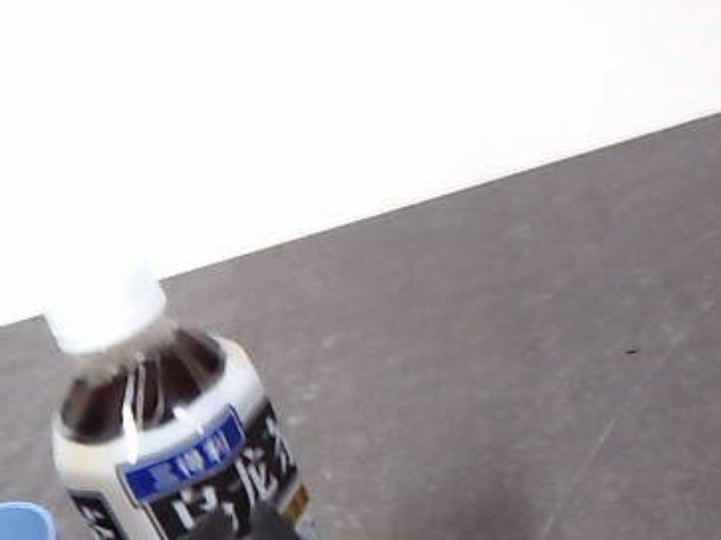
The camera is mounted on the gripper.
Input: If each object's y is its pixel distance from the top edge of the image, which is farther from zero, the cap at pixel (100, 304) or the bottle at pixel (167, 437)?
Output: The bottle
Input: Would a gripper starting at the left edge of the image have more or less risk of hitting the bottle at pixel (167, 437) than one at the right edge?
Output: More
